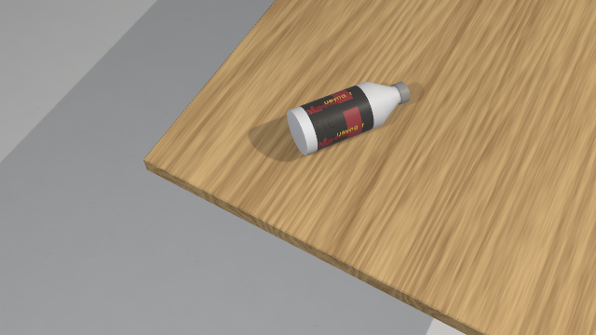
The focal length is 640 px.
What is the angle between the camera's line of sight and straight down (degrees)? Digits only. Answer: 32
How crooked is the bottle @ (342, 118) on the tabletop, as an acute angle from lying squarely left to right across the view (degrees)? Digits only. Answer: 25
